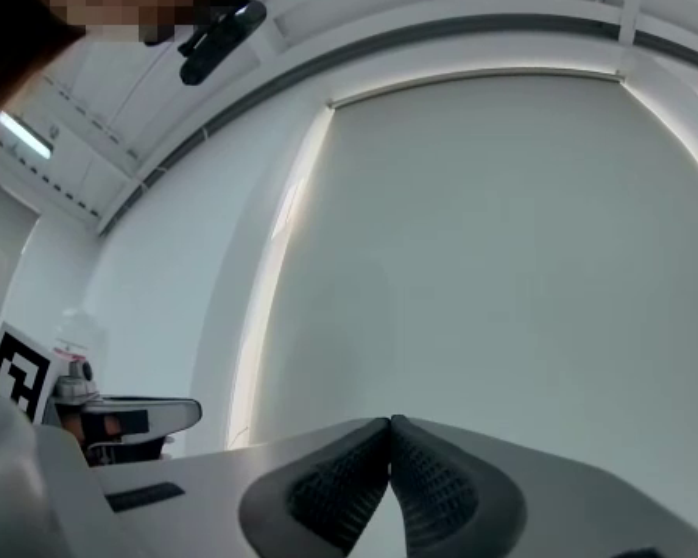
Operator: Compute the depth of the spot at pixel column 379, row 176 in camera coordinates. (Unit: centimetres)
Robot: 78.0 centimetres
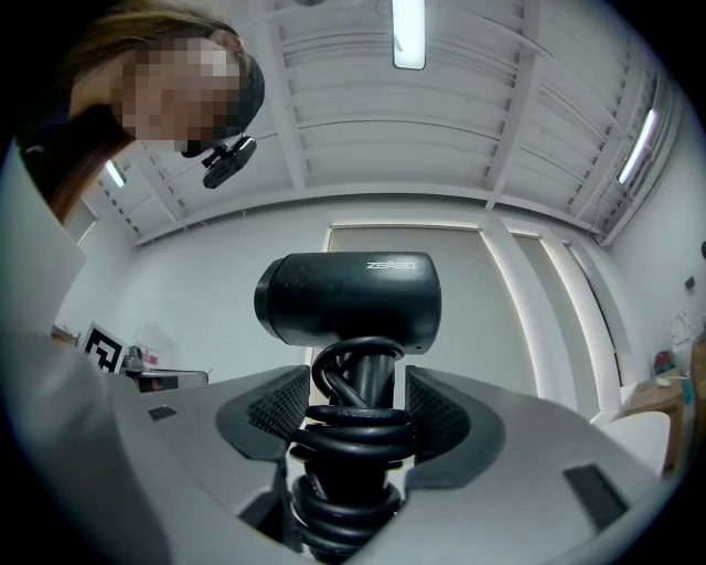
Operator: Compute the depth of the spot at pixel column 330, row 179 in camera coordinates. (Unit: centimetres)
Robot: 153.9 centimetres
